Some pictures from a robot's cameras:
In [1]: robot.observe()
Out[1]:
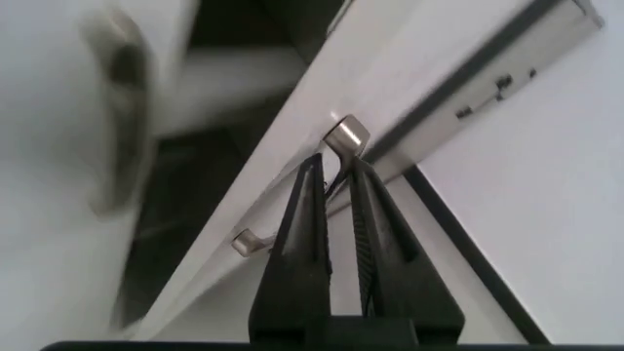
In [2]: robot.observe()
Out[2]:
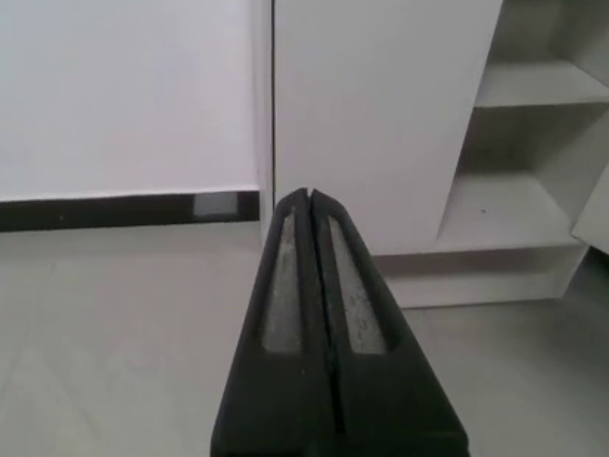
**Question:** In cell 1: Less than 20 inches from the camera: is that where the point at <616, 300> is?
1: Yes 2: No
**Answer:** 2

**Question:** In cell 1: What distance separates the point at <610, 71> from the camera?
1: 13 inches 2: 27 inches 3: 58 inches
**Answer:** 2

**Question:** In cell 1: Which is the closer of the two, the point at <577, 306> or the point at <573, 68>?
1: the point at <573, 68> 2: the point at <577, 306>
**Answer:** 1

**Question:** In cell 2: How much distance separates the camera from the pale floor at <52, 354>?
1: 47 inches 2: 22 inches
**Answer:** 2

